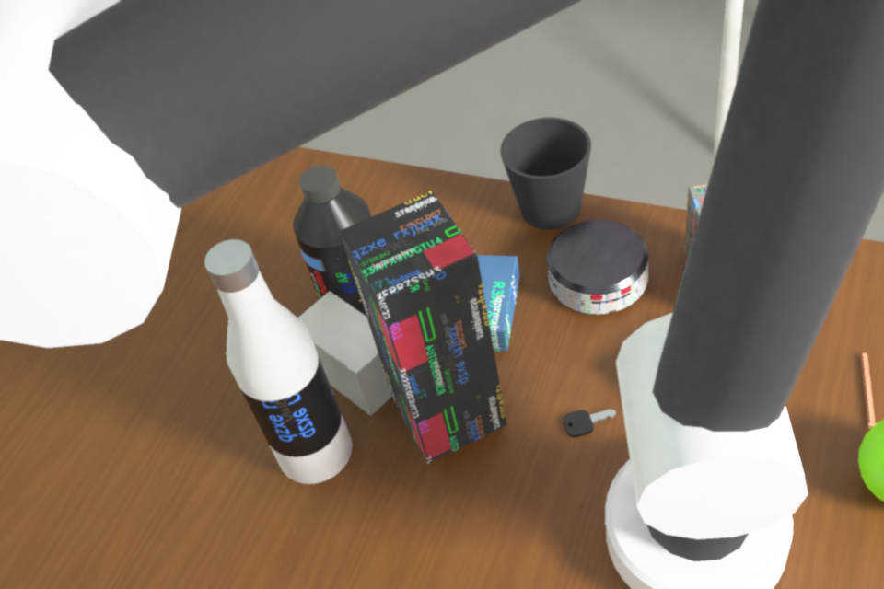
[request] Quick one: the spot at (709, 190) nearer the lens than the bottle near (278, 370)?
[reply] yes
[request] Please determine whether the box near (347, 352) is closer to the camera than the spot at (133, 82).
[reply] no
[request] Estimate how far the bottle near (278, 370) lies from the box near (347, 352) in the physical scene. Measure in millimetres. Tell me briefly.
[reply] Around 116 mm, point to point.
[request] If you stretched a string from the spot at (713, 118) straight to the cup near (547, 157), how long would it be in millimetres? Tell me briefly.
[reply] It comes to 1173 mm.
